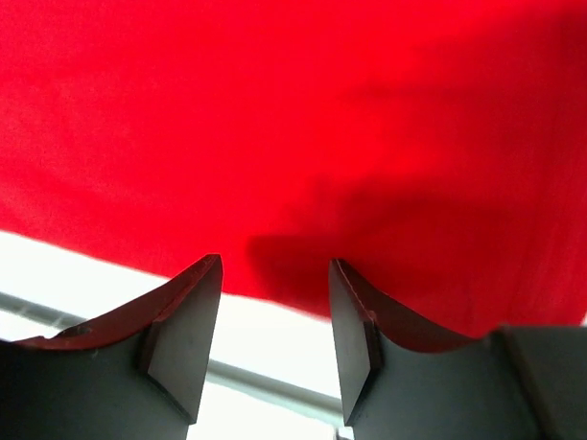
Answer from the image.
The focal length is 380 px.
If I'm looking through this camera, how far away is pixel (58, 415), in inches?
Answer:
2.0
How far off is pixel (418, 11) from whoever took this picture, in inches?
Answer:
3.9
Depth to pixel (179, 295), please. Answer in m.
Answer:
0.099
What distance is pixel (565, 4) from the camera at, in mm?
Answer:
89
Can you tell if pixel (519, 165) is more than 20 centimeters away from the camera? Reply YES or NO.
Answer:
NO
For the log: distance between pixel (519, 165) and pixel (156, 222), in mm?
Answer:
162
